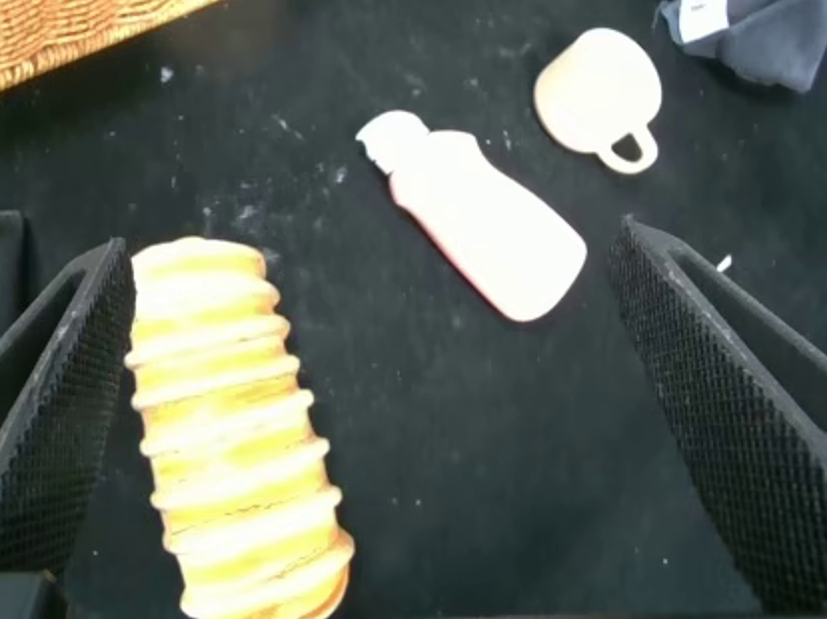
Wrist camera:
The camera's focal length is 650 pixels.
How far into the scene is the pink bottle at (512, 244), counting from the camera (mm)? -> It's about 290 millimeters away.
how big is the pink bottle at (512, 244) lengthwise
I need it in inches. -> Roughly 4.6 inches at its longest.
